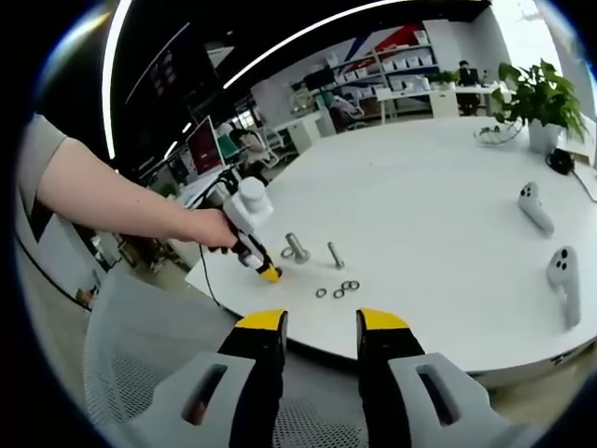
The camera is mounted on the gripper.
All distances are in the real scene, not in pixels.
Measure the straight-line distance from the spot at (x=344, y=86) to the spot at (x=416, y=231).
567.4 cm

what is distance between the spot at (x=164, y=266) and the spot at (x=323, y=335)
365.0 cm

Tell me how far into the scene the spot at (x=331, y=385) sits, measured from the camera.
19.9 cm

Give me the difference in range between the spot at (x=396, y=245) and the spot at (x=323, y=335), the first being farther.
8.0 cm

